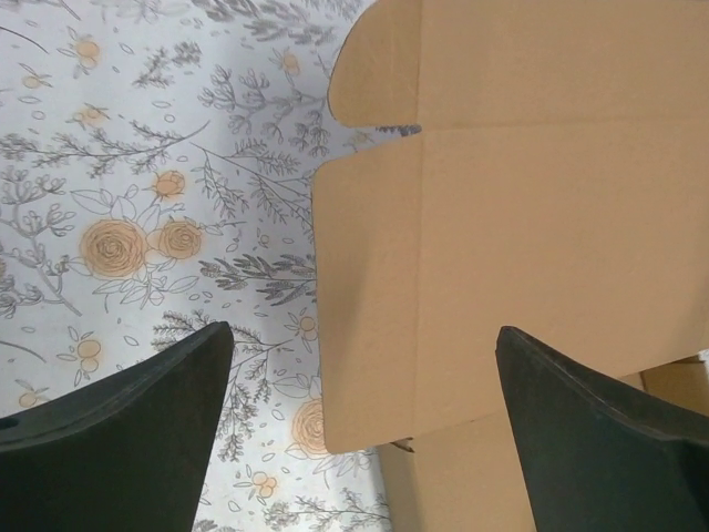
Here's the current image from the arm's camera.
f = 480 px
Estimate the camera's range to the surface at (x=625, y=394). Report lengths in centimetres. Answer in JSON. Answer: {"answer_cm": 8.7}
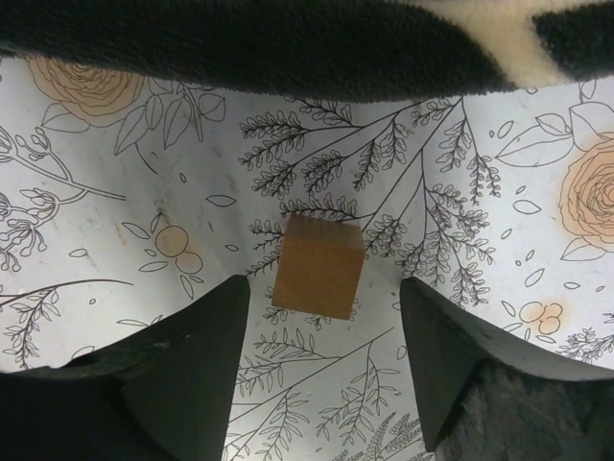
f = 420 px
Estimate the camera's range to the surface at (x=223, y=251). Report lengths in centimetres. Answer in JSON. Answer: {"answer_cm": 15.2}
